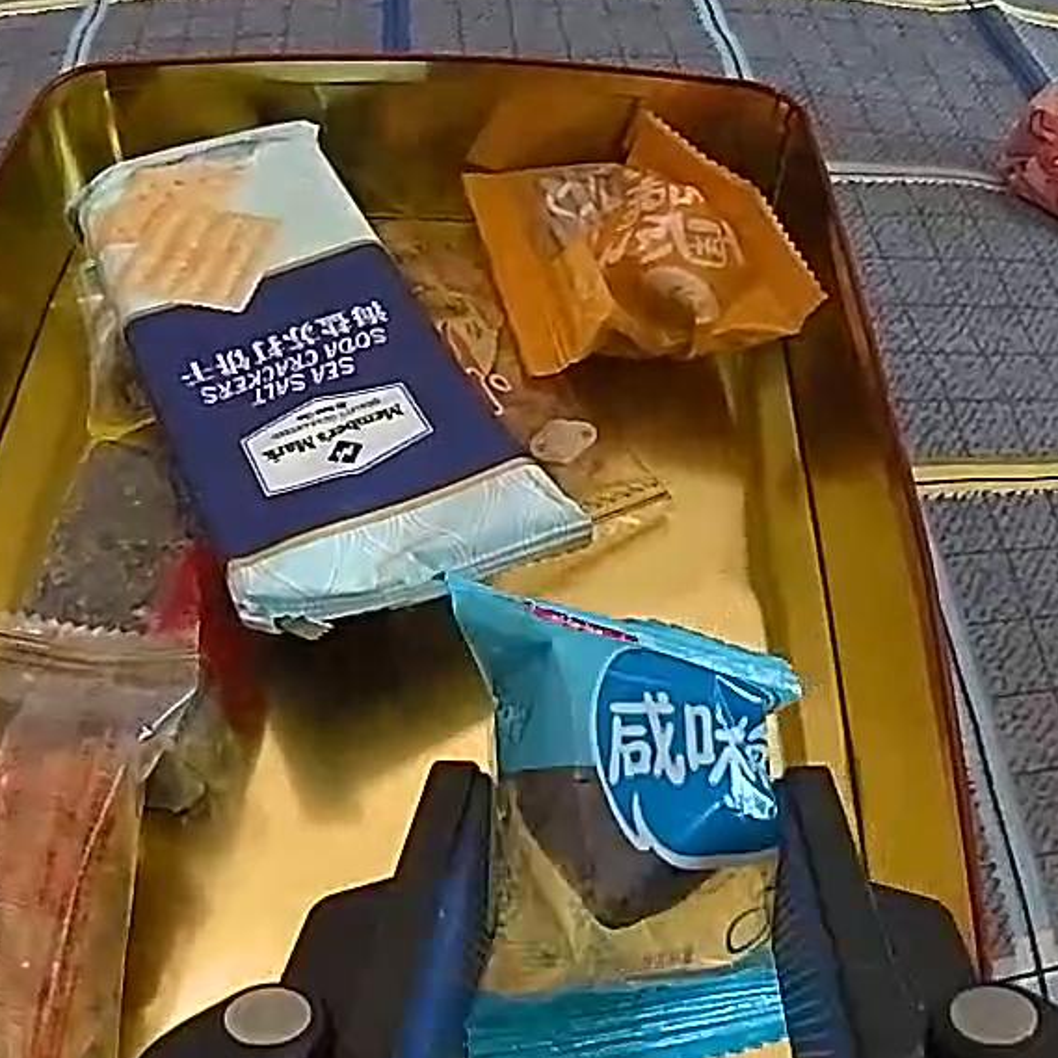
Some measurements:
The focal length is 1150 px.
Which horizontal direction in the frame leads the orange packet at (634, 259) to the soda cracker pack?
left
Should the gold tin at (886, 436) go left or right if it is to be horizontally centred in this photo?
left
Direction check: does moving the soda cracker pack to the blue snack packet at (644, 752) mean going left or right in the image?
right
Which is it for the blue snack packet at (644, 752) to reach the soda cracker pack: farther from the camera, or closer to it?
farther
Relative to the camera, is the blue snack packet at (644, 752) closer or farther than the orange packet at (634, 259)?
closer
Compared to the orange packet at (634, 259), is the blue snack packet at (644, 752) down or up on screen?
down
